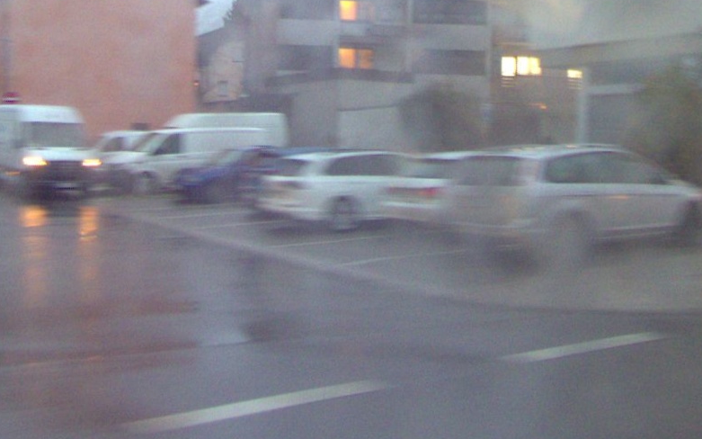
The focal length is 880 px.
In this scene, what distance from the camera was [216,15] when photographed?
4329 centimetres

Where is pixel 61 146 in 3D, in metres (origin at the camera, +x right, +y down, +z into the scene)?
(-8.15, -1.95, 24.22)

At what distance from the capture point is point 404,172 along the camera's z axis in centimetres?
1482

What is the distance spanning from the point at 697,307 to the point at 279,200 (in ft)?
28.8

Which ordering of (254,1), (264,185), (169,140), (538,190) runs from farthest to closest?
(254,1) > (169,140) > (264,185) > (538,190)

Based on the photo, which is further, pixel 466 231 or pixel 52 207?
pixel 52 207

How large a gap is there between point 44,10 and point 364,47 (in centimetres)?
2336

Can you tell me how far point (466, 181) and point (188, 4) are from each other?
27.6 m

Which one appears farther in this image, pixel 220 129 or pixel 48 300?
pixel 48 300

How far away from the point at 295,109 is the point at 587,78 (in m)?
18.4

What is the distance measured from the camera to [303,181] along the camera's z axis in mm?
16226

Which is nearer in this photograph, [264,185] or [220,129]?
[264,185]

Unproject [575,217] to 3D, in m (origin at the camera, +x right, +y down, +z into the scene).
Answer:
(2.97, -0.05, 12.17)

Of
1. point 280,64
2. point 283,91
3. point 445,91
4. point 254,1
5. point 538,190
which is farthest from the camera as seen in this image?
point 254,1

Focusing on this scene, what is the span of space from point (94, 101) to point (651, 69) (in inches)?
878

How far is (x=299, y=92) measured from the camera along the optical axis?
1581 inches

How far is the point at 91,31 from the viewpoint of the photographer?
35.0 metres

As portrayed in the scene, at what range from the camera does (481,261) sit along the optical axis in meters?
12.1

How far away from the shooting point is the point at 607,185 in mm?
12512

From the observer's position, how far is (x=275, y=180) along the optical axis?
16583 millimetres

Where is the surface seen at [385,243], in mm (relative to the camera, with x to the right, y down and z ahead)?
(516, 338, 13968)

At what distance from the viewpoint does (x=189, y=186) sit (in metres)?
23.3

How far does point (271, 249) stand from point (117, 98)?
24527 millimetres
